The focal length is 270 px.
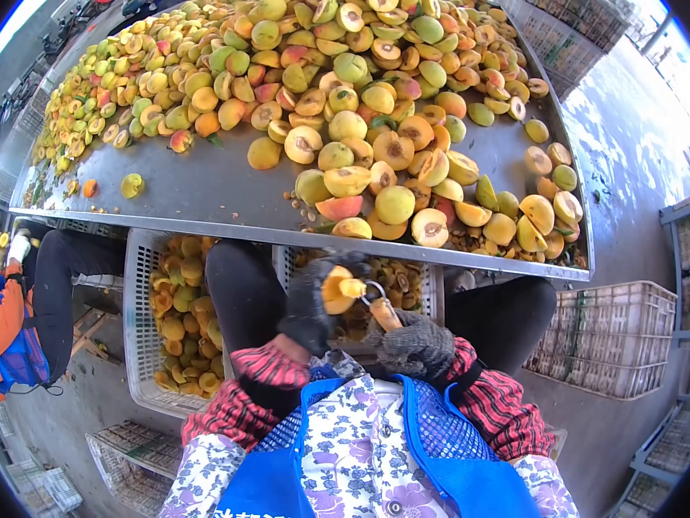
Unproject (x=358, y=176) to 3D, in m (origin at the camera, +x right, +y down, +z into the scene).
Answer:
(0.020, -0.122, 0.380)

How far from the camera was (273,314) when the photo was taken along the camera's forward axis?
0.394 m

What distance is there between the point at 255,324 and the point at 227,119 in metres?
0.400

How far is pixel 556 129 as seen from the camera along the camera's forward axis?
17.94 inches

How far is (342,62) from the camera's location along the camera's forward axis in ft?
1.312

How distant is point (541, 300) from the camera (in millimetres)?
355

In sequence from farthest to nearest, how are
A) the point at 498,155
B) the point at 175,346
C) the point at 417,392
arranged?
the point at 175,346, the point at 498,155, the point at 417,392

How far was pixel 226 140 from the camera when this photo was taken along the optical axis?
18.80 inches

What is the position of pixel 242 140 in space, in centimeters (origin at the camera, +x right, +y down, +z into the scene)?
(-21.2, -24.5, 48.3)

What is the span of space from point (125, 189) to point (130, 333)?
38.9cm

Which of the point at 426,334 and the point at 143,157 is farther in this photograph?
the point at 143,157

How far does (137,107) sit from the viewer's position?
0.446m

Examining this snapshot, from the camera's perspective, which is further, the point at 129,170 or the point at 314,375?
the point at 129,170

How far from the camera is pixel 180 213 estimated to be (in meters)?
0.452

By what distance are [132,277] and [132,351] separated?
0.212 meters

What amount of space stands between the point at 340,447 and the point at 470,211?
0.373 meters

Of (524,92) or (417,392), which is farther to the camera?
(524,92)

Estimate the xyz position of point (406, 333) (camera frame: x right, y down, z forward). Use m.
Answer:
(0.070, 0.084, 0.287)

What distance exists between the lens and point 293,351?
302mm

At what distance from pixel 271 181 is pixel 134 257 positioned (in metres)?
0.514

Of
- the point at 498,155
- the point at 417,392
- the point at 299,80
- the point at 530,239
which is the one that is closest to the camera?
the point at 417,392

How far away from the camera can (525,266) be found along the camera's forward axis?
0.371 metres

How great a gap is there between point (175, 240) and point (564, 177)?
99.9cm
